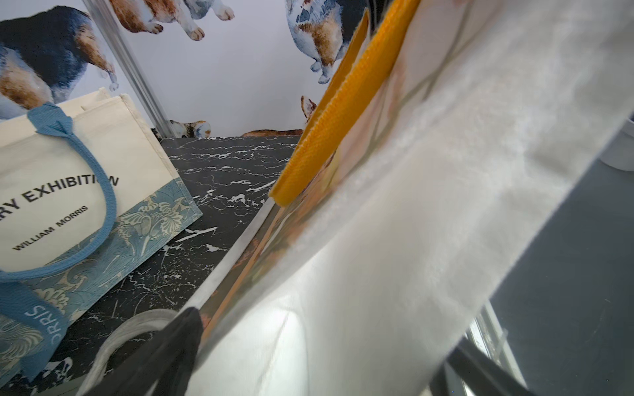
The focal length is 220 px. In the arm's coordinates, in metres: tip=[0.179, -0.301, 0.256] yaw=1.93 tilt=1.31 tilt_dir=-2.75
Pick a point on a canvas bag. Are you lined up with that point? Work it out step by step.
Canvas bag: pixel (49, 184)
Going straight down, the gripper lands: below the image
Error right in the image ≈ -0.334 m
Error up in the image ≈ 0.175 m
Image right, in the arm's axes = (cos(yaw), sin(yaw)) = (cos(1.93), sin(1.93)) = (-0.352, 0.936)
Image up, in the arm's axes = (-sin(yaw), cos(yaw)) = (-0.936, -0.352)
Move = error right × image right + error up × image up = -0.334 × (-0.352, 0.936) + 0.175 × (-0.936, -0.352) = (-0.046, -0.374) m
Target = tip + move = (0.179, -0.301) + (-0.046, -0.374) = (0.133, -0.675) m
Distance to move = √((-0.046)² + (-0.374)²) = 0.377 m
Lined up (within 0.02 m)? 0.377 ≥ 0.02, so no
